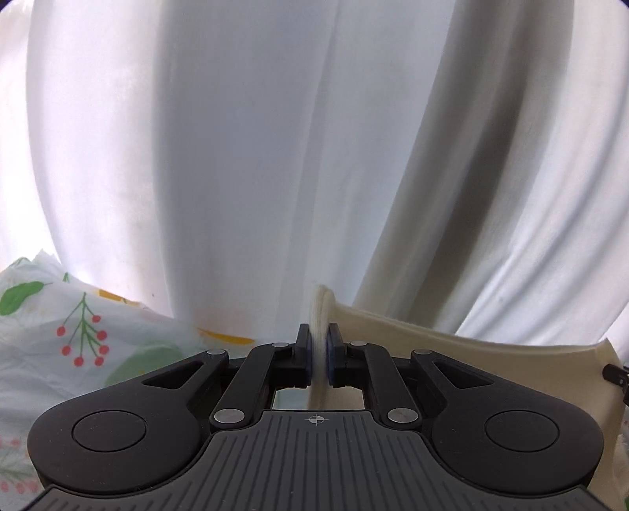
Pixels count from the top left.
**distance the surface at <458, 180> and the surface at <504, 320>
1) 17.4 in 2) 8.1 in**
2

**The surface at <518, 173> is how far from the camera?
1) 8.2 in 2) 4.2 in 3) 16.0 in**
1

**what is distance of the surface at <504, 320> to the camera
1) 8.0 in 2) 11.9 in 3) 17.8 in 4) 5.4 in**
2

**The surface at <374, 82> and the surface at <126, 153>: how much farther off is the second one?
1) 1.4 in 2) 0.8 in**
1

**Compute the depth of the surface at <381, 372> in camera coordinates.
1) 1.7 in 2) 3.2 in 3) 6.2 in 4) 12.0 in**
2

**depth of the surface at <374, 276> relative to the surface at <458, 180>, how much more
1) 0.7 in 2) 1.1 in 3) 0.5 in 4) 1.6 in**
4

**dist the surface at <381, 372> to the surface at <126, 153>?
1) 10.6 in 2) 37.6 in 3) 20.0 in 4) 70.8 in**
1

